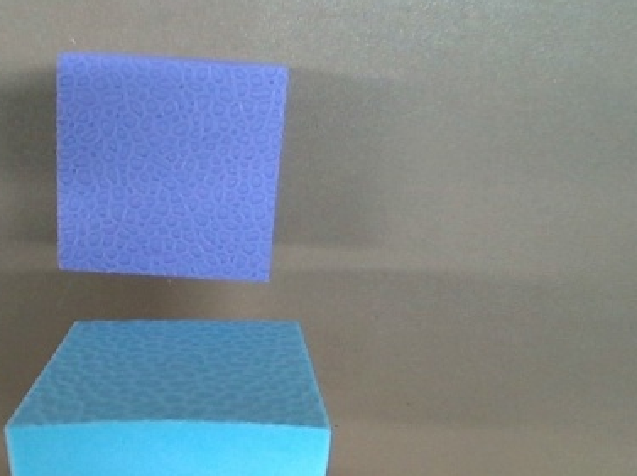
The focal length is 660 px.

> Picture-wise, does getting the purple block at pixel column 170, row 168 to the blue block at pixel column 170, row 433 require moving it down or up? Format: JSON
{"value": "down"}
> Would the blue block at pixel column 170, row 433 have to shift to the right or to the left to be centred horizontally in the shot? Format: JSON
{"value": "right"}
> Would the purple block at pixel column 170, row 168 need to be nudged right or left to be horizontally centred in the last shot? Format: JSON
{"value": "right"}
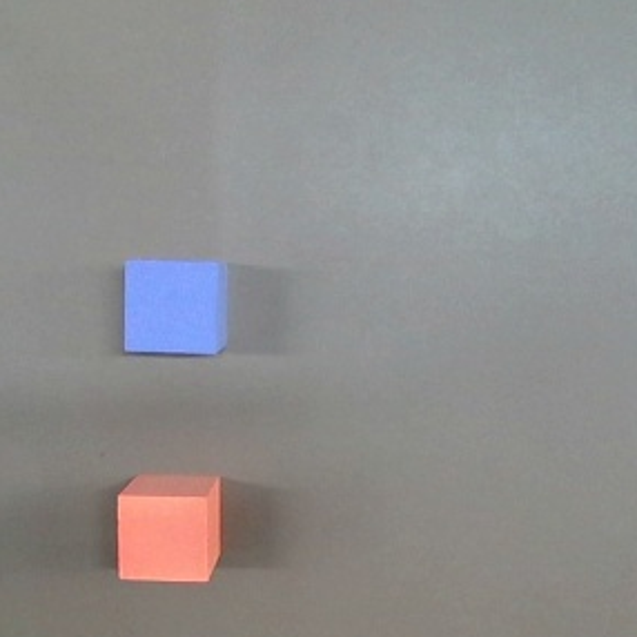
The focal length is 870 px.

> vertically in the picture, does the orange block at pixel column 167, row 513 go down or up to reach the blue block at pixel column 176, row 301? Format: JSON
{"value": "up"}
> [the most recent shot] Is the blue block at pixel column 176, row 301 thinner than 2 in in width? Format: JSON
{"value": false}
